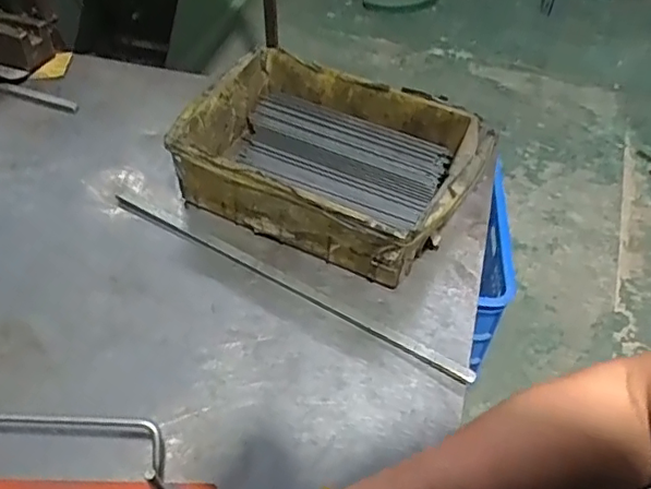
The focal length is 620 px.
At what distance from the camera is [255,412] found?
1.498 feet

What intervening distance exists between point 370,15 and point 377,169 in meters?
2.02

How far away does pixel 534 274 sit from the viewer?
4.637ft

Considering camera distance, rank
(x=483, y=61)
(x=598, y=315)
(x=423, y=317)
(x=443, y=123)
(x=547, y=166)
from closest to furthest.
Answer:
(x=423, y=317)
(x=443, y=123)
(x=598, y=315)
(x=547, y=166)
(x=483, y=61)

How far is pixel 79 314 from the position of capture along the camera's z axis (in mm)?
500

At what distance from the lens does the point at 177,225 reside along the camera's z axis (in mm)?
573

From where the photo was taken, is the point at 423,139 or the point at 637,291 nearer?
the point at 423,139

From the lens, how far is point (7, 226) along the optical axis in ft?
1.87

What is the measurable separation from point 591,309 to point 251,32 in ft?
4.99

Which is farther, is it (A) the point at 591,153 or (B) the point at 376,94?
(A) the point at 591,153

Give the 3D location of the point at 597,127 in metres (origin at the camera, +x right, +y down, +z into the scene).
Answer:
(0.792, -0.342, 1.800)

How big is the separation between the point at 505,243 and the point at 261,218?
2.333ft

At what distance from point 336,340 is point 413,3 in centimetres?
225.0

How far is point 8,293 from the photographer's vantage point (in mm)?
517

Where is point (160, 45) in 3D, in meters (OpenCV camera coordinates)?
(-0.536, -0.648, 2.007)

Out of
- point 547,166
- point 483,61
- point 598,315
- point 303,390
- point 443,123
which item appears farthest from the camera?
point 483,61

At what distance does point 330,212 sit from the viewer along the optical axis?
0.49m

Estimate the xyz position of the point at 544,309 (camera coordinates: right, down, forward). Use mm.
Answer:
(485, 143, 1364)

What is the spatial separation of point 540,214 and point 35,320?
130.4 cm

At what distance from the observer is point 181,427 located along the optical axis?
44.5 cm

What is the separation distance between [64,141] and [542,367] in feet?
3.35

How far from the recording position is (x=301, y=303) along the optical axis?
1.690 ft

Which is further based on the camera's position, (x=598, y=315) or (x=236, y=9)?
(x=236, y=9)
